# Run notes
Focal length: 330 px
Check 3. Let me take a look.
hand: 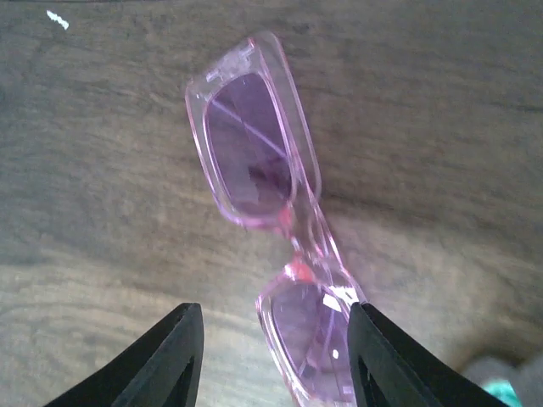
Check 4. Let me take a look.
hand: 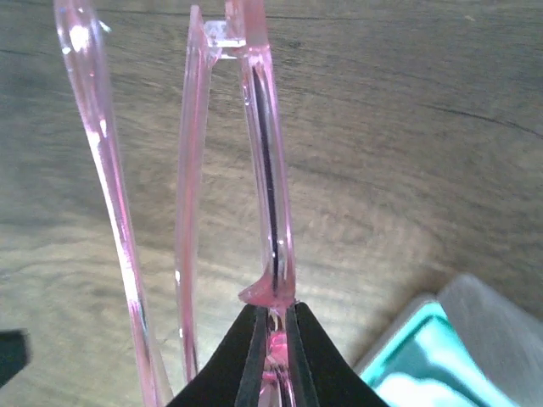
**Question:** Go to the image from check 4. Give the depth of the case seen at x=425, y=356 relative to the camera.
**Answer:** 15.5 cm.

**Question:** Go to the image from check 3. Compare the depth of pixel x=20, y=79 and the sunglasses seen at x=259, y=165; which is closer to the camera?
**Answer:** The sunglasses seen at x=259, y=165.

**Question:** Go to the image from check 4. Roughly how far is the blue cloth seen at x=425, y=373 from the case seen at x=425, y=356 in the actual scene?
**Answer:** 0.7 cm.

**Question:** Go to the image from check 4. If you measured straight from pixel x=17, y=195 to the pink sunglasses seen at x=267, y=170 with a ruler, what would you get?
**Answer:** 17.3 cm.

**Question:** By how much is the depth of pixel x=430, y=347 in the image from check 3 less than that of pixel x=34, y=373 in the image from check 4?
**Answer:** 9.1 cm.

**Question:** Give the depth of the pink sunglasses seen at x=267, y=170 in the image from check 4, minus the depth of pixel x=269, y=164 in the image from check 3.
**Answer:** 4.1 cm.

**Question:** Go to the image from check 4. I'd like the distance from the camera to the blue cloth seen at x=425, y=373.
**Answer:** 15.2 cm.

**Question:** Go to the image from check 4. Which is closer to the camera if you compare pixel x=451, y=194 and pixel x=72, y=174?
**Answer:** Pixel x=451, y=194.

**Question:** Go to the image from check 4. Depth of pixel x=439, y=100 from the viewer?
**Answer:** 16.1 cm.

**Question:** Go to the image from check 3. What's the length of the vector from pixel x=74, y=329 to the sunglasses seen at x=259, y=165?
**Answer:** 14.1 cm.

